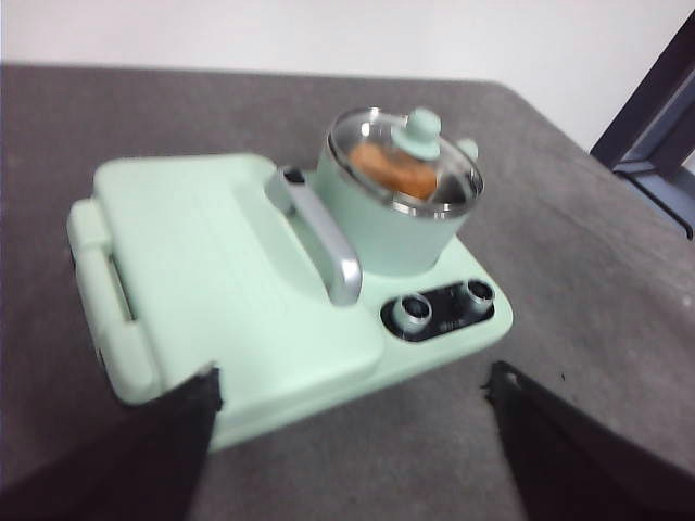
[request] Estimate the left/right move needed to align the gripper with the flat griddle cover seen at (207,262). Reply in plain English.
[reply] The TCP must translate sideways to align with the flat griddle cover seen at (207,262), by 11.3cm left.
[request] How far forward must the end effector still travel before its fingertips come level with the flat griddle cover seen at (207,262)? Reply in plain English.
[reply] The remaining forward travel before the fingers are even with the flat griddle cover seen at (207,262) is 24.5cm.
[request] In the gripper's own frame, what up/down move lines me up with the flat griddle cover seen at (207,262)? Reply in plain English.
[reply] The gripper's vertical error to the flat griddle cover seen at (207,262), expressed in its own frame, is 6.1cm down.
